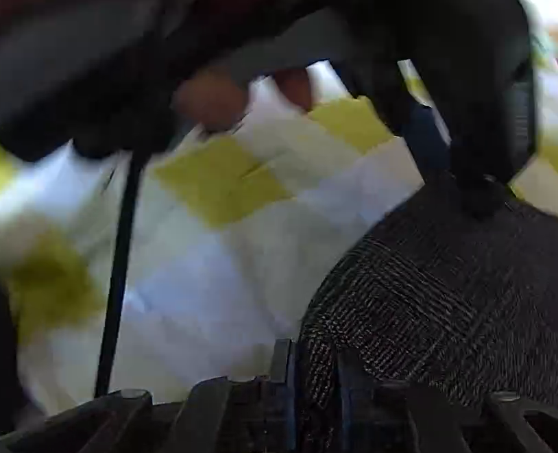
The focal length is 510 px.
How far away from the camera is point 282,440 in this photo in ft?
0.30

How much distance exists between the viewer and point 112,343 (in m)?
0.17

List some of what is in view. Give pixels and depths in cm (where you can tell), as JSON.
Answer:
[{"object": "black cable", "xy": [120, 277]}, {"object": "yellow-checked bedspread", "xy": [225, 188], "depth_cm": 25.3}]

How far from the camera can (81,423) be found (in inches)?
3.11

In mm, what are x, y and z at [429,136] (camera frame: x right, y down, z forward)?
(65, -40, 214)

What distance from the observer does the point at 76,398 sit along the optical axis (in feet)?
0.52

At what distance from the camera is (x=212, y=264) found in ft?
0.70

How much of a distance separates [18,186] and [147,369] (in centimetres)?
13.6

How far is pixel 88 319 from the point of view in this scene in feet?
0.61

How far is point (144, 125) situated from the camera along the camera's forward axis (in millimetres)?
153

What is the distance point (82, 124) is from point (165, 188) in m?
0.10

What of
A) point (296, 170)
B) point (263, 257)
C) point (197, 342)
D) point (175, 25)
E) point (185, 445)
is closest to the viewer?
point (185, 445)

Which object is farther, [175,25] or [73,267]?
[73,267]

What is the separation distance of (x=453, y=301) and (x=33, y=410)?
0.16 m

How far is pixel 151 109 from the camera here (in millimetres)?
148

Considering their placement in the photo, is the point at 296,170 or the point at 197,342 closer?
the point at 197,342

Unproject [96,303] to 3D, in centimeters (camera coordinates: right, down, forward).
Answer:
(-7.2, 3.0, 19.1)

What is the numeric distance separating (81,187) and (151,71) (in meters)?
0.12
